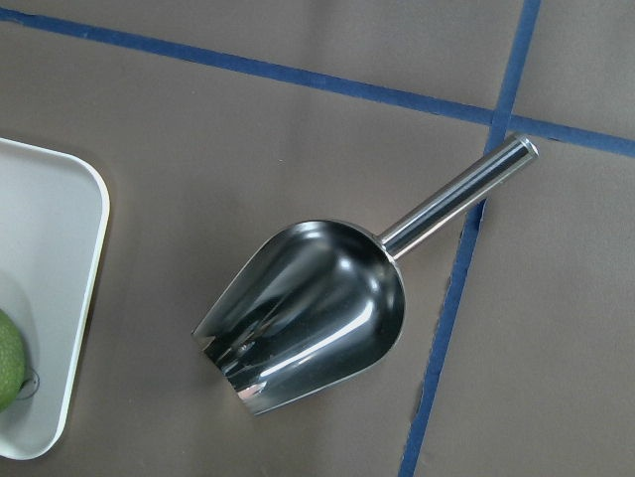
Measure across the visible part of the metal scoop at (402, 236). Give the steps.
Real span ≈ 23.9 cm
Opposite edges: (226, 376), (527, 139)
Span in pixels = √((527 - 226)² + (376 - 139)²) = 383 px
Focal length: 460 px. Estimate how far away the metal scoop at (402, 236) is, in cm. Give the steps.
Depth = focal length · real span / span in pixels = 460 · 23.9 / 383 = 28.7 cm
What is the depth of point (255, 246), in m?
0.317
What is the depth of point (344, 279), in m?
0.280
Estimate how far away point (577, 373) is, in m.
0.299
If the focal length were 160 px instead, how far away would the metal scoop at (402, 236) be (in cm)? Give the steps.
Depth = focal length · real span / span in pixels = 160 · 23.9 / 383 = 10.0 cm
